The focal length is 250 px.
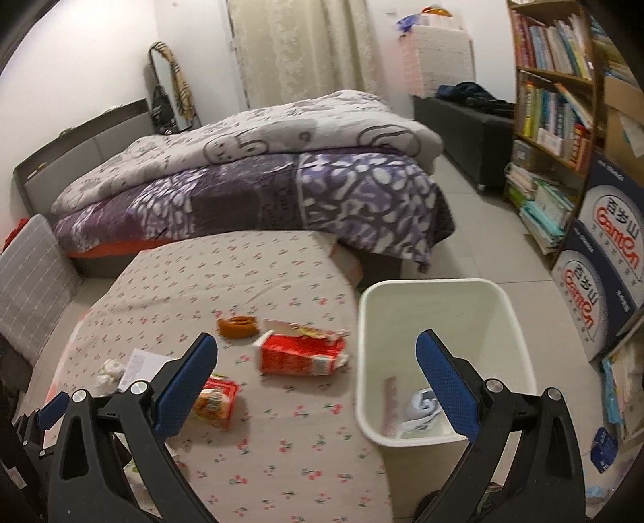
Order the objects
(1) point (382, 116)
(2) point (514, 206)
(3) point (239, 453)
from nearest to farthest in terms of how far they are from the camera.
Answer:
1. (3) point (239, 453)
2. (1) point (382, 116)
3. (2) point (514, 206)

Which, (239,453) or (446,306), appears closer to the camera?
(239,453)

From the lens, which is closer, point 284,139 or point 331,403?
point 331,403

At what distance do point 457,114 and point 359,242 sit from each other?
1123 mm

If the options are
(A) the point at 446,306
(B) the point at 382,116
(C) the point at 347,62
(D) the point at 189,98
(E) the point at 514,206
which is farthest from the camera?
(D) the point at 189,98

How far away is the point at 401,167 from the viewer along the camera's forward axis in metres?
0.448

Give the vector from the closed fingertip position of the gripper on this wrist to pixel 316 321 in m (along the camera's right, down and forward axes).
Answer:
(-0.002, 0.033, 0.185)

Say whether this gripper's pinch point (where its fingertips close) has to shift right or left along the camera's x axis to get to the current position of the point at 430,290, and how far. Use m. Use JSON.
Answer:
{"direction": "right", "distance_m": 0.166}

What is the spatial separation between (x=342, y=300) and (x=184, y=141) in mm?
1341

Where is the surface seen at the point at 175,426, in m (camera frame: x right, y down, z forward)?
(-0.048, 0.054, 0.061)

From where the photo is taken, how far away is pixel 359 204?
0.453 m

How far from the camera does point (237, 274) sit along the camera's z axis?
39.4 cm

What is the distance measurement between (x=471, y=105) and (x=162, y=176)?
149.1 centimetres

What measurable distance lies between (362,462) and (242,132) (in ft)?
2.387

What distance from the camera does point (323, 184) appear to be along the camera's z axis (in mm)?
457

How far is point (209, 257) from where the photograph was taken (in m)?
0.440

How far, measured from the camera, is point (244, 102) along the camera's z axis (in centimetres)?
213.4

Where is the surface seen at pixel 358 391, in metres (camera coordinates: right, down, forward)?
(0.043, 0.132, 0.237)

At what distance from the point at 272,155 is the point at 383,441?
60.8 cm

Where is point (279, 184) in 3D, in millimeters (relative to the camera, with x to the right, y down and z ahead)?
(-76, -163, 472)

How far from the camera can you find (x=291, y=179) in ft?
1.542

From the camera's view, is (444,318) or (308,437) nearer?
(308,437)

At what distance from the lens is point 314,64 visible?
5.639 ft

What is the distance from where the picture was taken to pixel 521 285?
592 mm

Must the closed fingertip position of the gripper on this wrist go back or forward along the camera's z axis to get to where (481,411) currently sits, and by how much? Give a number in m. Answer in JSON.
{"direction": "back", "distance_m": 0.073}

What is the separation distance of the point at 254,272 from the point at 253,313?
8.1 cm

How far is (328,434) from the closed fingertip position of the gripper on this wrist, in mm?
151
